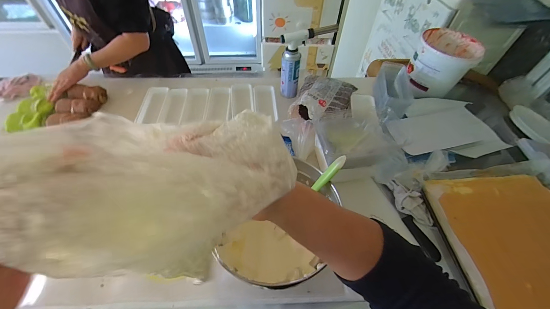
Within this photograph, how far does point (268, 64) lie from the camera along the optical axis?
2173 millimetres

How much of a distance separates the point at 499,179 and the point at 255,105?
76.6cm

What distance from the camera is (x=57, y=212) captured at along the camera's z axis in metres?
0.12

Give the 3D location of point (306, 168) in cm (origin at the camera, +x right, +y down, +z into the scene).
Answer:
(6.6, 2.9, 50.4)

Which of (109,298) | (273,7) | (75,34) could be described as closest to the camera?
(109,298)

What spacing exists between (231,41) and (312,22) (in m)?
0.83

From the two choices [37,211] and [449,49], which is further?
[449,49]

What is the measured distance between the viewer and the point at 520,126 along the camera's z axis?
969mm

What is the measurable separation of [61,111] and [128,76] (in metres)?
0.30

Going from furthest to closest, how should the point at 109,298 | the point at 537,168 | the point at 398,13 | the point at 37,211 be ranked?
1. the point at 398,13
2. the point at 537,168
3. the point at 109,298
4. the point at 37,211

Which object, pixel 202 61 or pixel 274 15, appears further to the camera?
pixel 202 61

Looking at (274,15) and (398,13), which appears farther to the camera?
(274,15)

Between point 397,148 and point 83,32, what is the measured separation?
119.4cm

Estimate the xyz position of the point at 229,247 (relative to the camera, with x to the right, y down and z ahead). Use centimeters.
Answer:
(-9.3, 18.9, 49.3)

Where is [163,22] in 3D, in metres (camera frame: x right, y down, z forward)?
(-0.490, -0.584, 1.072)

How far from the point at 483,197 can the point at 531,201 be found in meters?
0.10

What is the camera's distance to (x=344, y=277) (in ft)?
0.96

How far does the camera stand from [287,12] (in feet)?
6.22

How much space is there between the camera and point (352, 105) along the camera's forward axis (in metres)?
0.84

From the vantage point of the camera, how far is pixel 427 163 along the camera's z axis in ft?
2.29

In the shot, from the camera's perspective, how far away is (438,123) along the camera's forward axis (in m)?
0.93

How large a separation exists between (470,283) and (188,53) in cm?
255.8

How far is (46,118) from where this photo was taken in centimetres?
80.7
